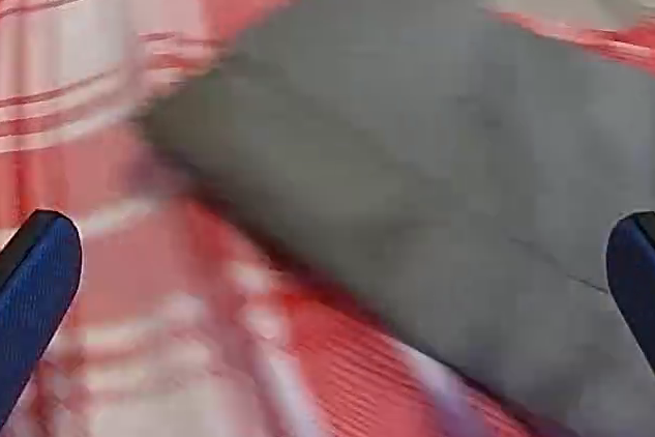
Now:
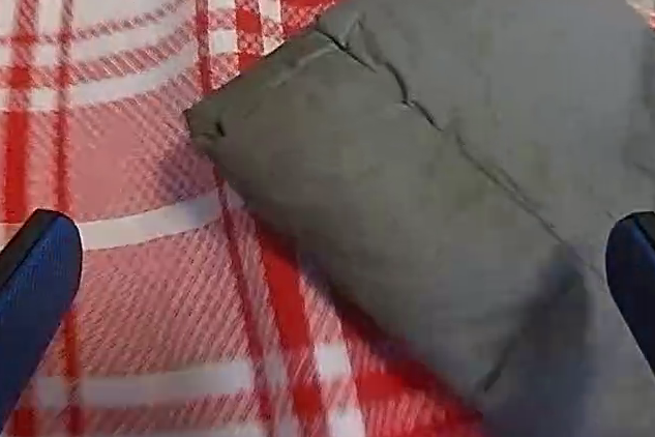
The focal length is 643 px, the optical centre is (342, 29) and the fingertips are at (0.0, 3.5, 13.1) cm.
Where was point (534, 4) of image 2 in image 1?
[392, 19]
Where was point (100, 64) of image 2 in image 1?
[80, 109]
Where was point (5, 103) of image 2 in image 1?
[9, 146]
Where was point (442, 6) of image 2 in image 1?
[321, 27]
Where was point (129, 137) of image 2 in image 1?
[106, 153]
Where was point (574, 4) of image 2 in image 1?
[428, 15]
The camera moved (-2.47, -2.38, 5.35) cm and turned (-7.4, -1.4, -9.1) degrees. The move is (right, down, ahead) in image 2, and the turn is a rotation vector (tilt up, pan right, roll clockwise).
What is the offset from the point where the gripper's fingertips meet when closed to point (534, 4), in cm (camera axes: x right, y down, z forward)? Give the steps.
Same point in image 1: (392, 19)
Lens distortion: small
Corrected for the turn = (392, 19) rotated by (7.4, 1.4, 9.1) degrees = (416, -55)
Parallax in x = 416 - 534 = -118 px
Pixels from centre = 416 - 342 = 74 px
Depth = (focal length * move right - pixels from centre * move ahead) / parallax = (643 * (-2.47) - 74 * 5.35) / (-118) = (-1588.21 - 395.9) / (-118) = -1984.11 / (-118) = 16.8 cm
Right of the camera: about 5.2 cm
Down from the camera: about -0.7 cm
Offset = (right, down, depth) - fingertips = (5.2, -0.7, 16.8) - (0.0, 3.5, 13.1) = (5.2, -4.2, 3.7) cm
Would the fingertips close on that exact spot? no
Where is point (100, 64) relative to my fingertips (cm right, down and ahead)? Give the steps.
Same point in image 1: (80, 109)
Lens distortion: significant, but it mostly cancels in the depth
Corrected for the turn = (80, 109) rotated by (7.4, 1.4, 9.1) degrees = (96, -15)
Parallax in y = -15 - 64 = -79 px
Pixels from centre = -15 - 29 = -44 px
Depth = (focal length * move down - pixels from centre * move ahead) / parallax = (643 * (-2.38) - (-44) * 5.35) / (-79) = (-1530.34 - (-235.4)) / (-79) = -1294.94 / (-79) = 16.4 cm
Right of the camera: about -6.5 cm
Down from the camera: about 1.0 cm
Offset = (right, down, depth) - fingertips = (-6.5, 1.0, 16.4) - (0.0, 3.5, 13.1) = (-6.5, -2.5, 3.3) cm
Would the fingertips close on that exact spot? no
